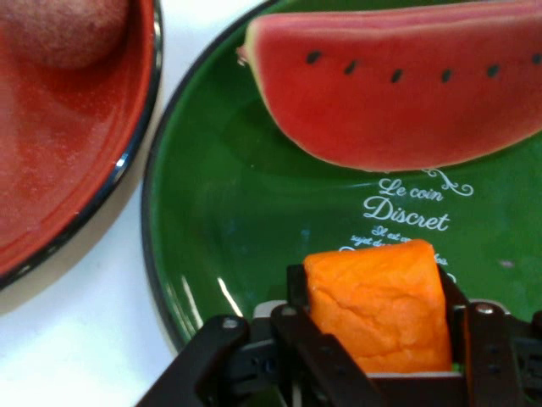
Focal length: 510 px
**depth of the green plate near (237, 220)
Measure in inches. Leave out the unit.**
9.2

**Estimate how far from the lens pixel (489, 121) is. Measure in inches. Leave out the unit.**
8.4

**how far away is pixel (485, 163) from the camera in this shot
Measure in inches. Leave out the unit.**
9.6

